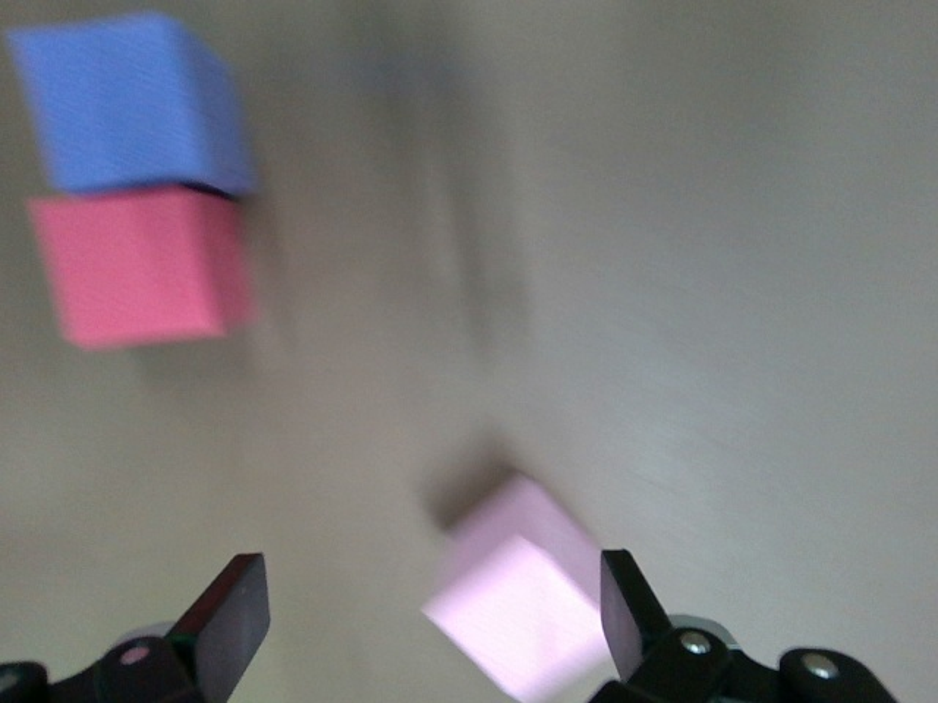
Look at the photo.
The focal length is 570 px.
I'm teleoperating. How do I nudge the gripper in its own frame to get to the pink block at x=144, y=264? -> Shift 121 millimeters left, 88 millimeters up and 75 millimeters forward.
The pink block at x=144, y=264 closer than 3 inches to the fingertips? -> No
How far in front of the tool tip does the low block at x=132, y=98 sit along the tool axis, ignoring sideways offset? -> Roughly 69 millimeters ahead of the tips.
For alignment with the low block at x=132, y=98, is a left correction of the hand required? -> Yes
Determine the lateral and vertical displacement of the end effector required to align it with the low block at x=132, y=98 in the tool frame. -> Aligning the claw with the low block at x=132, y=98 in the tool frame takes 118 millimeters left and 150 millimeters up.
